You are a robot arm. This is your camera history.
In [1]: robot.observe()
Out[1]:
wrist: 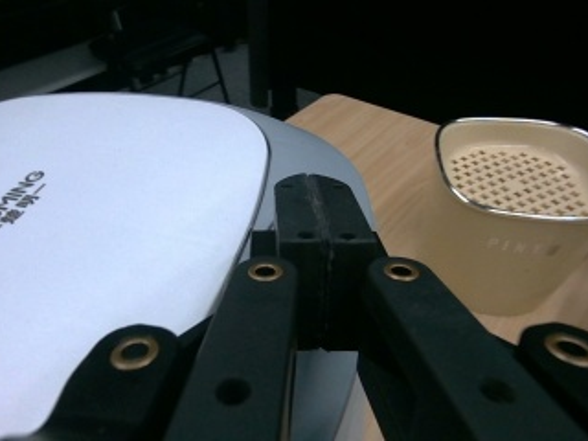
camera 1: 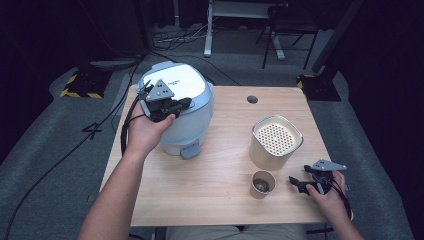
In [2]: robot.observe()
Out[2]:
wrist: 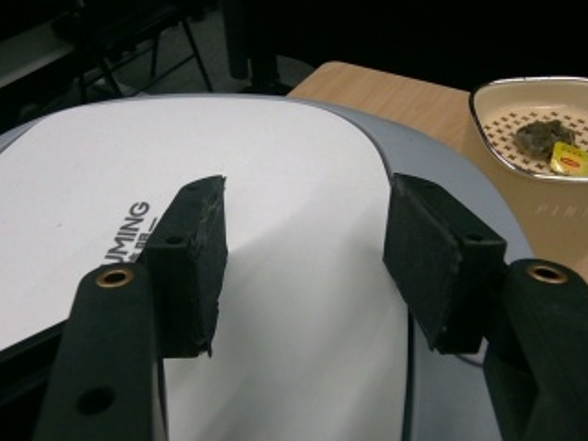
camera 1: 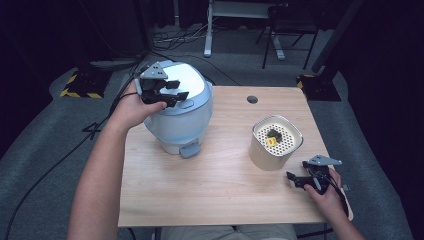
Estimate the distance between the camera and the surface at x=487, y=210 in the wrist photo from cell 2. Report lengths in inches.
about 4.6 inches

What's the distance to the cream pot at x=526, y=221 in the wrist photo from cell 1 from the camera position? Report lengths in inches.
about 11.6 inches

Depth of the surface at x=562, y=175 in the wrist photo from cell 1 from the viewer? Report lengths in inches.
about 14.3 inches

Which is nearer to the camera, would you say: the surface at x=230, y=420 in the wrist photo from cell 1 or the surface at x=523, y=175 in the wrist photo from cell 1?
the surface at x=230, y=420 in the wrist photo from cell 1

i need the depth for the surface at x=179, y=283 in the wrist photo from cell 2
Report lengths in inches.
about 3.0 inches

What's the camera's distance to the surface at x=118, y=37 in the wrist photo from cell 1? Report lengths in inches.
about 66.9 inches

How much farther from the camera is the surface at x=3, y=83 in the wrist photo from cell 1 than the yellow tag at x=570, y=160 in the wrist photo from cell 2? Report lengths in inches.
51.7 inches

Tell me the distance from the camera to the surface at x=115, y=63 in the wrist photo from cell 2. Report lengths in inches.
about 85.9 inches

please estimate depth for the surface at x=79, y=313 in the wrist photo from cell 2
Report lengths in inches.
about 2.4 inches

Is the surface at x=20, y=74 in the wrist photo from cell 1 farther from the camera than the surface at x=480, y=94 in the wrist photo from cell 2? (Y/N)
Y

